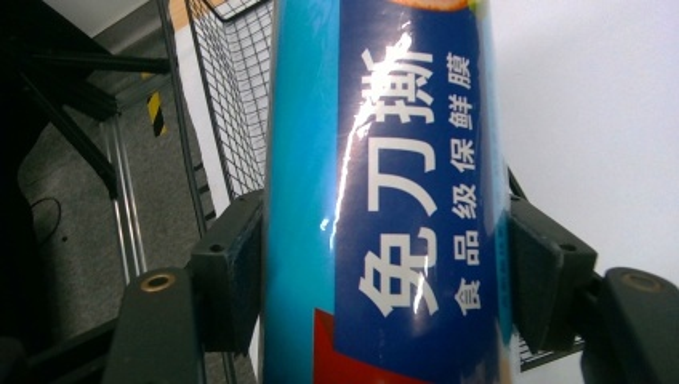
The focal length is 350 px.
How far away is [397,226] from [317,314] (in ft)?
0.074

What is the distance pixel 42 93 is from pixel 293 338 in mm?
1469

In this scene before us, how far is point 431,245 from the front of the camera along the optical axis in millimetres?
65

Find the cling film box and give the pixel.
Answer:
[385, 199]

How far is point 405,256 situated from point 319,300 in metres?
0.018

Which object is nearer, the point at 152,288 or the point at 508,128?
the point at 152,288

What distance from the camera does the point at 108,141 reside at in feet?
4.291

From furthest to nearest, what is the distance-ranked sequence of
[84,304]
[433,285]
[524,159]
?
[84,304]
[524,159]
[433,285]

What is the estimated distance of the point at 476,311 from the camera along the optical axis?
6.6 centimetres

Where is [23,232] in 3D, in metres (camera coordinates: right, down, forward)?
(-1.117, 0.143, 1.217)

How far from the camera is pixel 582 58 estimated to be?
0.822 feet

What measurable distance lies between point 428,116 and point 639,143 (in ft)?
0.777

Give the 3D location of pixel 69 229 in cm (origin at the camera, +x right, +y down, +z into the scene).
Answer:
(-96.3, 13.3, 122.9)

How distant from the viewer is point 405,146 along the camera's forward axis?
0.220 ft

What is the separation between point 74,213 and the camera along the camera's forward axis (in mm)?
1246

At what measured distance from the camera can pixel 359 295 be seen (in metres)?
0.064

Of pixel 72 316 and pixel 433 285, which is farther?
pixel 72 316

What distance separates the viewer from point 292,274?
69 mm
